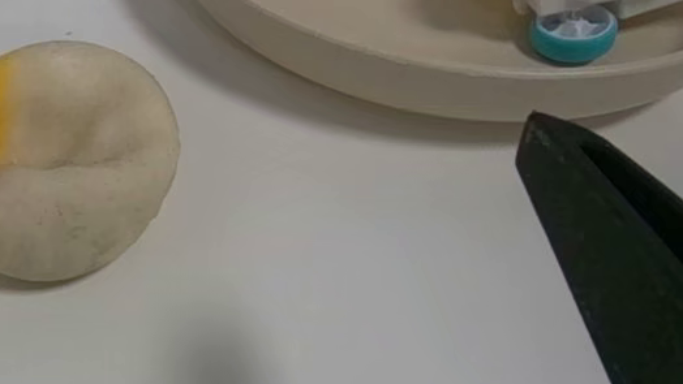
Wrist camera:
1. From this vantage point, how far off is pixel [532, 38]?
Around 287 millimeters
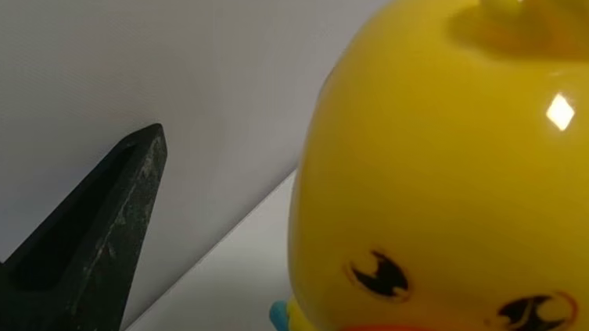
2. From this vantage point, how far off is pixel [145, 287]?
Around 163 millimeters
